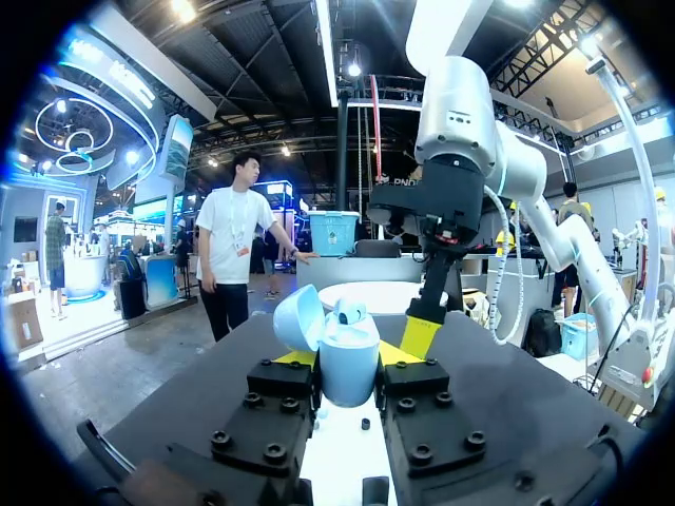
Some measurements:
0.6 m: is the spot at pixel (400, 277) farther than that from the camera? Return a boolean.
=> true
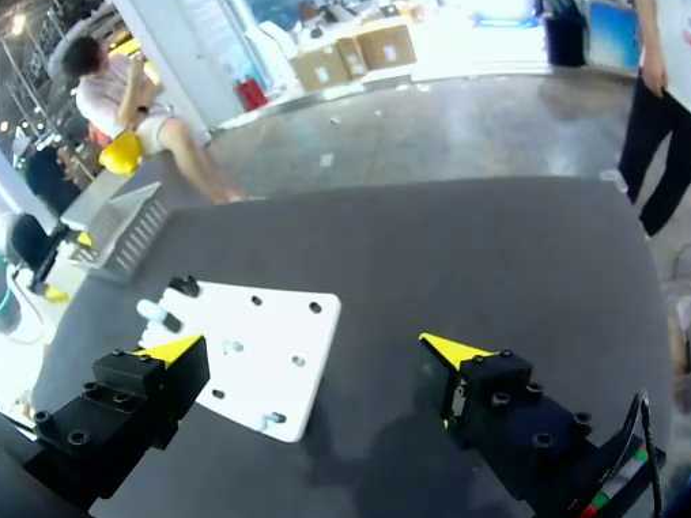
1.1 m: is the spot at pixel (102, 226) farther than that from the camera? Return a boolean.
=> false
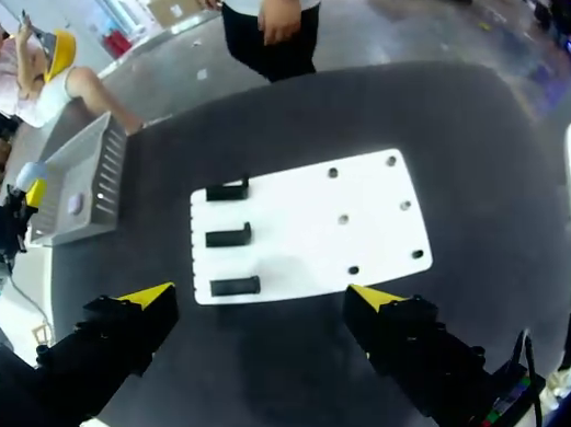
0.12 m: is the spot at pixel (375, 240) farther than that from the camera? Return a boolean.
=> true
